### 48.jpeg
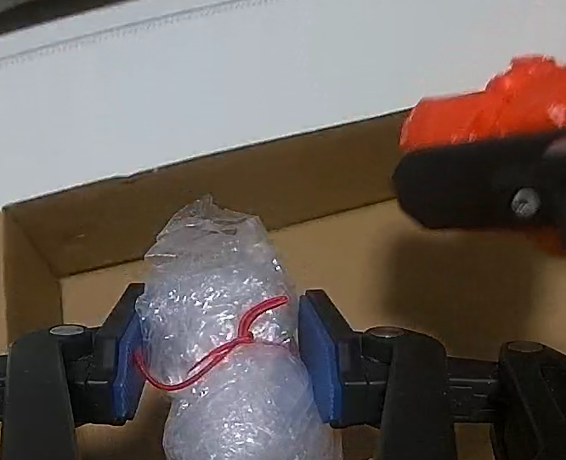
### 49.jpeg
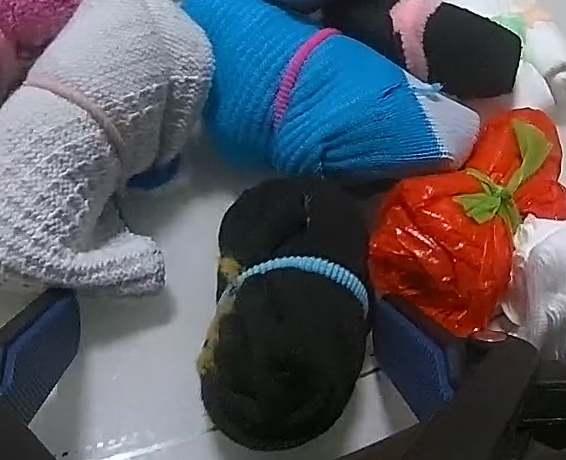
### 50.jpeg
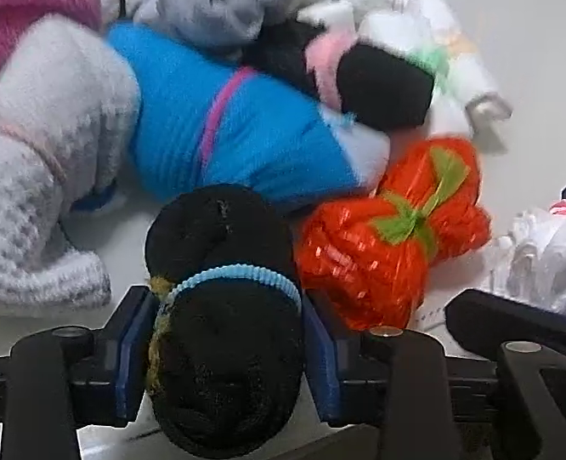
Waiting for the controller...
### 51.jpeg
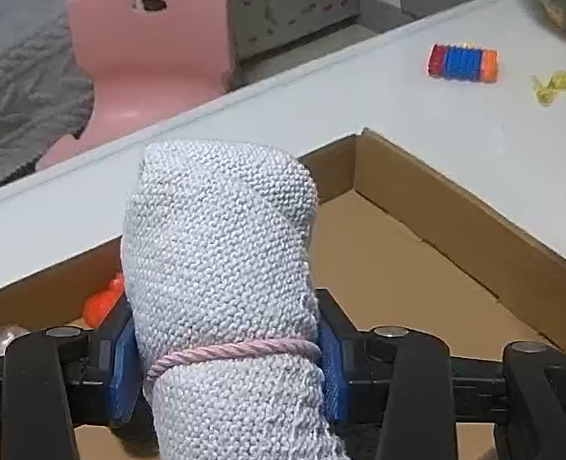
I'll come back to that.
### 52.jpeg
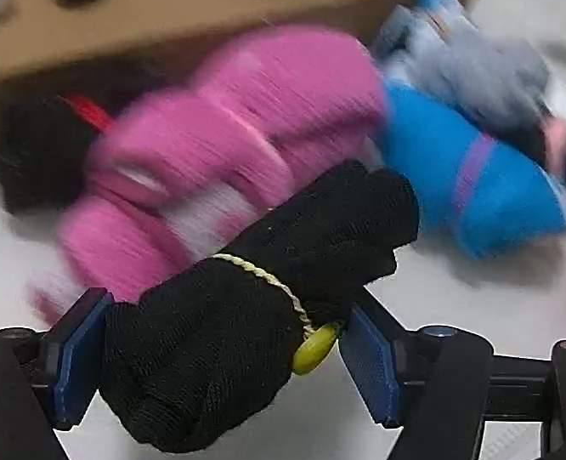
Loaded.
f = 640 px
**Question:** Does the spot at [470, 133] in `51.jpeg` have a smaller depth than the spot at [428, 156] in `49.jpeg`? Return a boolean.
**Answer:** false

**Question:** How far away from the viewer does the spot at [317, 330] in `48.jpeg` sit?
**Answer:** 0.122 metres

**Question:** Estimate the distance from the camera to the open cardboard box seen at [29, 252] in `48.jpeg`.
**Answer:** 0.179 metres

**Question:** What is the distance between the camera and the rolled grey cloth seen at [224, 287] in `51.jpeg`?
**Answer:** 0.110 metres

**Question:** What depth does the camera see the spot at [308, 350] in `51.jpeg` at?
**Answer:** 0.111 metres

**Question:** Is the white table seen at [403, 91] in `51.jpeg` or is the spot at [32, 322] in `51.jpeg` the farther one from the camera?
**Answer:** the white table seen at [403, 91] in `51.jpeg`

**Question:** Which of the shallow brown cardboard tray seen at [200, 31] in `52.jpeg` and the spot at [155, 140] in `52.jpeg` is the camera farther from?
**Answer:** the shallow brown cardboard tray seen at [200, 31] in `52.jpeg`

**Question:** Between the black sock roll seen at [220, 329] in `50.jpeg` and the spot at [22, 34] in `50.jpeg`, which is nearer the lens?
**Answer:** the black sock roll seen at [220, 329] in `50.jpeg`

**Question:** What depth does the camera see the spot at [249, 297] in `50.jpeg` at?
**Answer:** 0.136 metres

